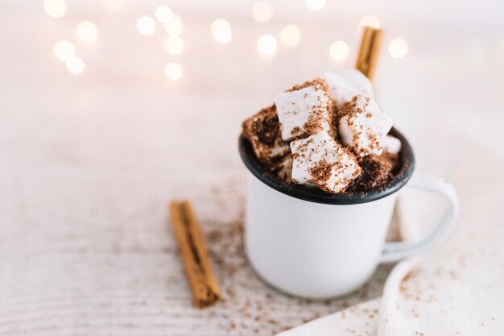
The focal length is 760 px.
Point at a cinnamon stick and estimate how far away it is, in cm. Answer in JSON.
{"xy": [194, 255], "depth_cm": 41.1}
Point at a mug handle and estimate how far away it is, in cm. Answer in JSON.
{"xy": [438, 230], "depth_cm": 39.3}
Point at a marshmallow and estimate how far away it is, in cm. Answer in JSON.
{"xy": [323, 163], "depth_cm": 33.4}
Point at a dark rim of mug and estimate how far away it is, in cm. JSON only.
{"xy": [328, 196], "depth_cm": 34.1}
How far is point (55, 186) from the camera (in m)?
0.457
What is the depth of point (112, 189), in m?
0.461
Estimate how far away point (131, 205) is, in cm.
45.1
